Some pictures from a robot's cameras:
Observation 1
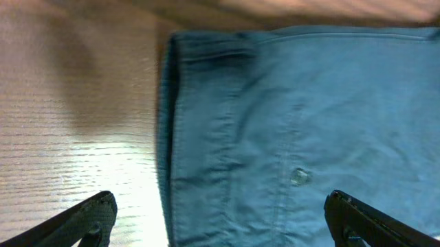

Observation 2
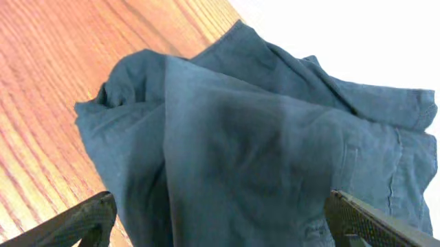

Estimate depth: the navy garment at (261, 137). 24.9 cm.
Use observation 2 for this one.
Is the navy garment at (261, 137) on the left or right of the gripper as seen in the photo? Right.
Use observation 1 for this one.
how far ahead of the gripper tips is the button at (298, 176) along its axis 10.5 cm.
